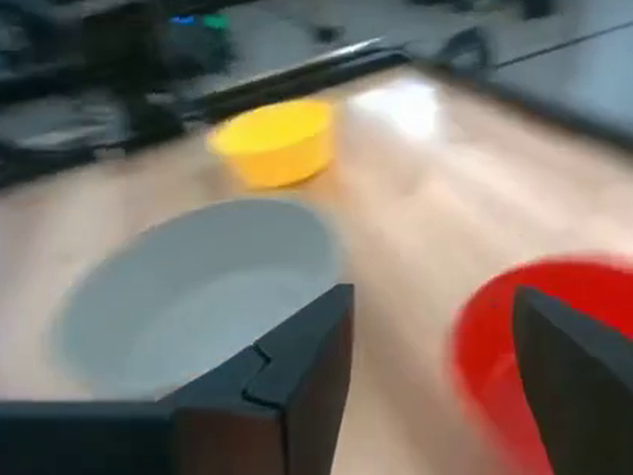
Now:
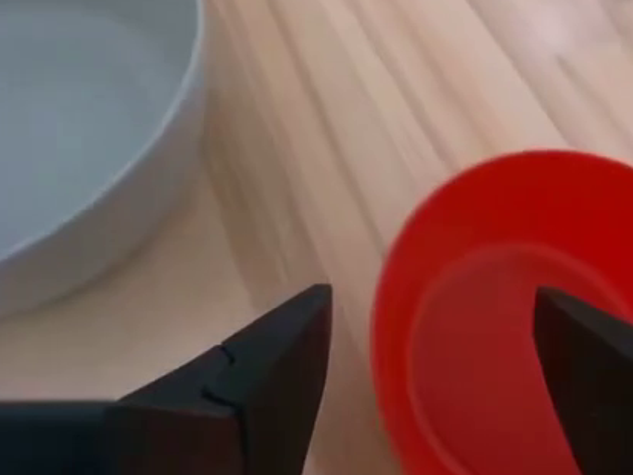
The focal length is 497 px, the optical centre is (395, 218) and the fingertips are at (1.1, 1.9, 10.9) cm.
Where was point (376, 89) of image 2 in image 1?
[437, 270]
